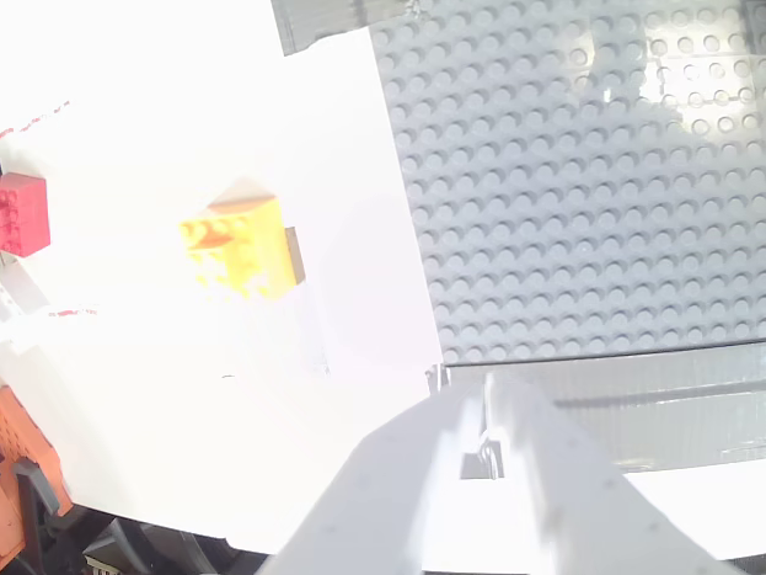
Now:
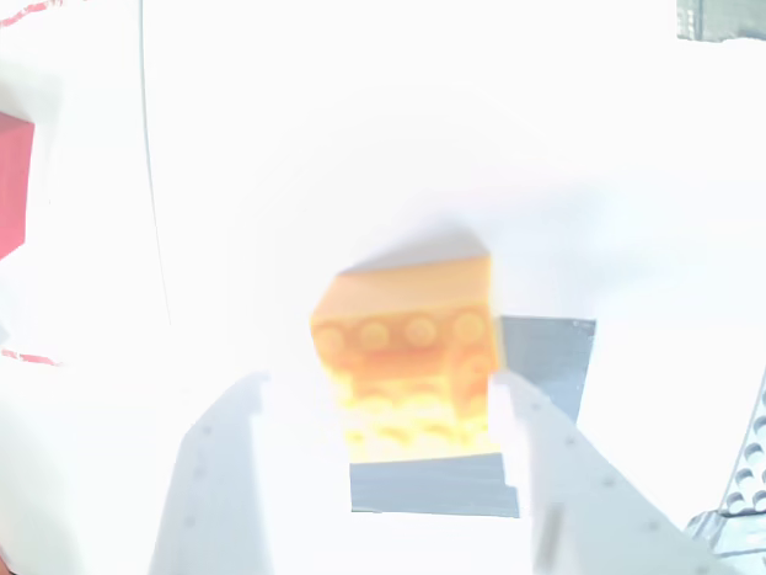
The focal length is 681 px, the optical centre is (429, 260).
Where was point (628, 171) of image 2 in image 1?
[279, 137]
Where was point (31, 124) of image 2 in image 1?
[44, 179]
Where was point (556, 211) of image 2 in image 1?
[253, 168]
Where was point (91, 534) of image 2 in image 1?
[108, 439]
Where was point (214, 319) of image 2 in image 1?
[134, 263]
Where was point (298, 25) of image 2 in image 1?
[135, 107]
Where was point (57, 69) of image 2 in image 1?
[51, 150]
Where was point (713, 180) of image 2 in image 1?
[325, 127]
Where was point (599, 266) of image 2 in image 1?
[282, 193]
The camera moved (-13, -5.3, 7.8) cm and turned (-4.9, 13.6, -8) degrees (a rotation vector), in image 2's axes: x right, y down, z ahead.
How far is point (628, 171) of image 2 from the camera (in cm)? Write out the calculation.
Same point in image 1: (279, 137)
Lens distortion: too large to triangulate
Estimated depth ≈ 12.1 cm
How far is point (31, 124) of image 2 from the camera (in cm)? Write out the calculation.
Same point in image 1: (44, 179)
Lens distortion: too large to triangulate
Estimated depth ≈ 12.6 cm
